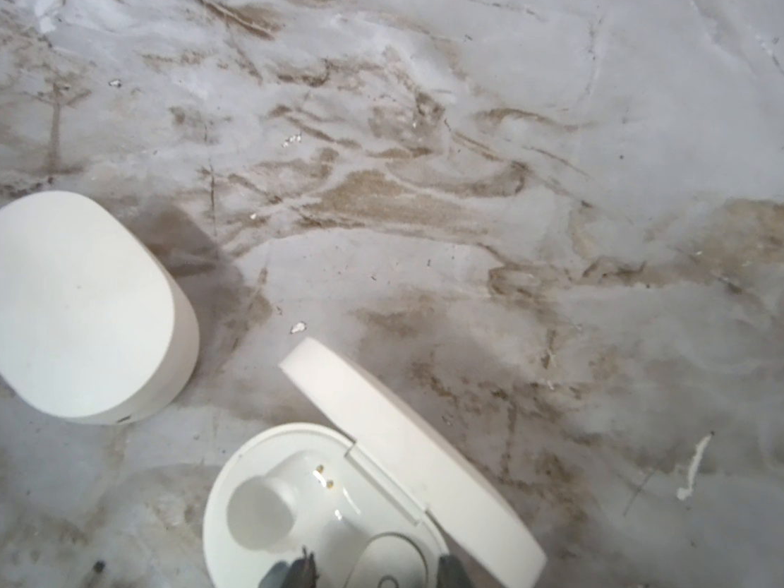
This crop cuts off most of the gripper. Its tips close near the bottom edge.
gap fingertips the white charging case @ (75, 310) (centimeters)	8.7
